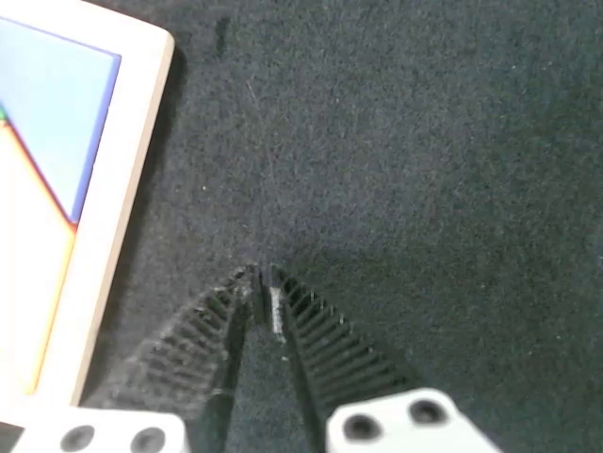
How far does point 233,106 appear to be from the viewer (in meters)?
0.132

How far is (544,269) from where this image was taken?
143 mm

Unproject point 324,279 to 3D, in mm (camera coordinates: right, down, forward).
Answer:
(9, 19, 139)

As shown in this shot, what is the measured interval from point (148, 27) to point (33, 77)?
37 millimetres

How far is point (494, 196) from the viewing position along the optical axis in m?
0.140

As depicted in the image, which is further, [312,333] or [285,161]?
[285,161]

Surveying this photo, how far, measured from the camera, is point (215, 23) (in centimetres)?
12.9

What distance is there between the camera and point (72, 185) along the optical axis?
0.129m

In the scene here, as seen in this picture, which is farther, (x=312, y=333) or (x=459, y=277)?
(x=459, y=277)

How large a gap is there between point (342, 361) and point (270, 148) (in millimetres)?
69

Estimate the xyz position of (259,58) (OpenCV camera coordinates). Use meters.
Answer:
(-0.011, -0.049, 0.131)

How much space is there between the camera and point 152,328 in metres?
0.137

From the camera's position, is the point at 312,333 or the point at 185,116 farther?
the point at 185,116

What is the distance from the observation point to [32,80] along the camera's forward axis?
12.4cm

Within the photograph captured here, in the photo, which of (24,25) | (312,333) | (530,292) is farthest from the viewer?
(530,292)

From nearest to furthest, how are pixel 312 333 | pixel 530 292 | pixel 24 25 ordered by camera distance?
pixel 312 333 → pixel 24 25 → pixel 530 292

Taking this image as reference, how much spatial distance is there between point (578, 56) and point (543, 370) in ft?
0.342

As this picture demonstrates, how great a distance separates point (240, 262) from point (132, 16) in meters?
0.080

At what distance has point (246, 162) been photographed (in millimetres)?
134

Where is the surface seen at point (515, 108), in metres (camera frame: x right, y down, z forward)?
(0.070, -0.036, 0.137)

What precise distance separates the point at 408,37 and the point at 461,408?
0.123 meters

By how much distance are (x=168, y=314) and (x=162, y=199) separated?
37mm

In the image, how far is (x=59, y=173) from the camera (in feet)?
0.420
